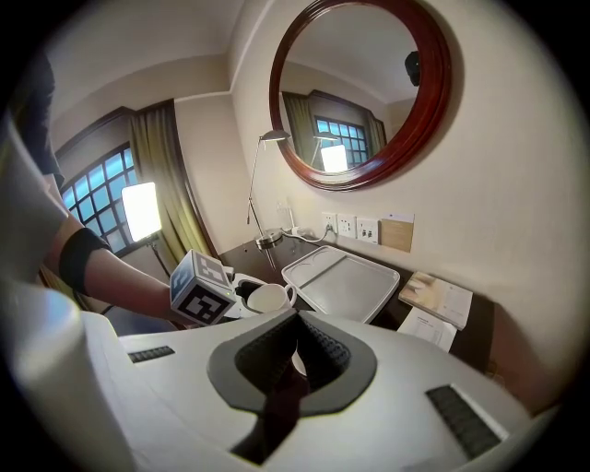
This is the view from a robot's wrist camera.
- depth from camera for point <399, 306>
(A) 502 mm
(B) 935 mm
(C) 270 mm
(D) 145 mm
- (C)
- What distance is point <389, 187> from the camera at?
(A) 191 mm
(B) 343 mm
- (B)
- What is the distance between the camera and point <328, 293>?
(A) 889 mm
(B) 359 mm
(C) 565 mm
- (B)
- Distance of point <337, 135> from the lens?
(A) 2729 mm
(B) 1433 mm
(C) 753 mm
(D) 395 mm
- (D)
- Give me the depth of point <220, 221>.
(A) 319 mm
(B) 1286 mm
(C) 808 mm
(D) 508 mm
- (B)
- What is the depth value of point <246, 145>?
(A) 658 mm
(B) 1121 mm
(C) 227 mm
(D) 386 mm
- (B)
